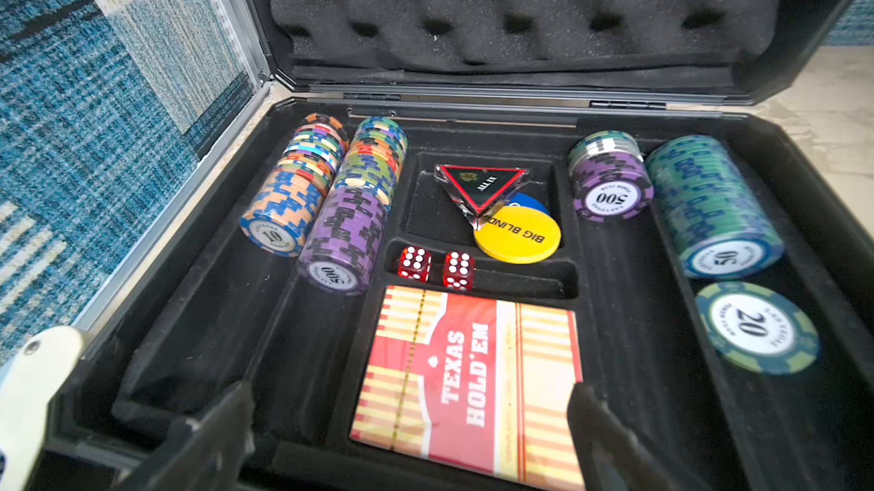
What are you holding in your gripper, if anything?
Nothing
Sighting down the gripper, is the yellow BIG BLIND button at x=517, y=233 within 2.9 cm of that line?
No
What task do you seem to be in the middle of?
Sorting poker chips in a case
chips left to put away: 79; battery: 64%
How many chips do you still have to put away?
79 chips
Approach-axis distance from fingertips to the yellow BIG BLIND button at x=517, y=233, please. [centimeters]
9.4 cm
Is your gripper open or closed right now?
Open
